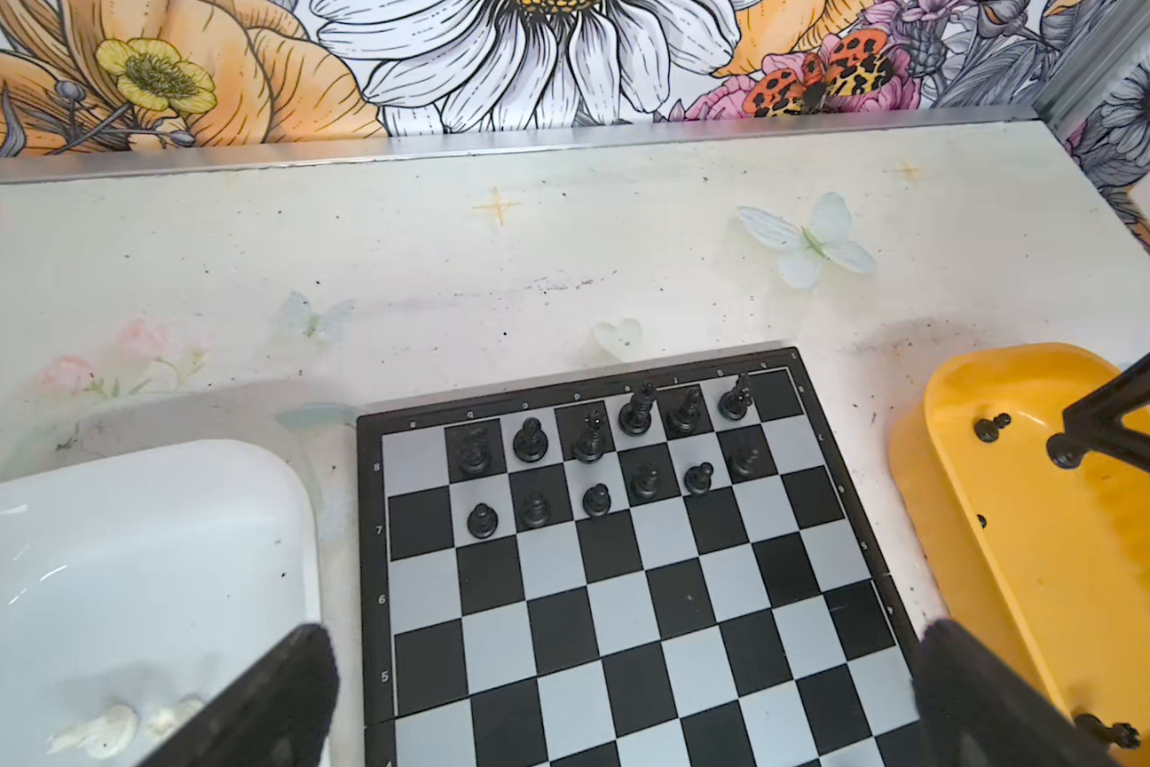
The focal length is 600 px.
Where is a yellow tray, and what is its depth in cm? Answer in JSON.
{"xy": [1103, 585], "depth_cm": 37.7}
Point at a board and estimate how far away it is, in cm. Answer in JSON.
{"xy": [641, 669], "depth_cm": 29.8}
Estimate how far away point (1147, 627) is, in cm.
36.9
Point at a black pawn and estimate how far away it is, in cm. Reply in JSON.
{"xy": [482, 522], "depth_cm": 30.9}
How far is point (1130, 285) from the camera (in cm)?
53.2
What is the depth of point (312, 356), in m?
0.370
